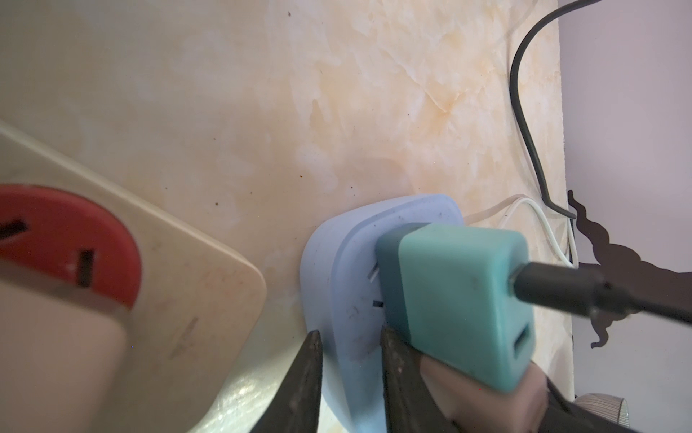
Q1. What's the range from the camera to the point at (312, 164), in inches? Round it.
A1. 5 inches

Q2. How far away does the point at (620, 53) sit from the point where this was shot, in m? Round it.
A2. 0.37 meters

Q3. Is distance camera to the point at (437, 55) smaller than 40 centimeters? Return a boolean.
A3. True

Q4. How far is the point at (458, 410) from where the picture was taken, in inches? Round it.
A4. 3 inches

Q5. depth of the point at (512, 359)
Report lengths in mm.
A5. 69 millimeters

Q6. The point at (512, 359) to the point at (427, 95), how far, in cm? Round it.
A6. 15 centimeters

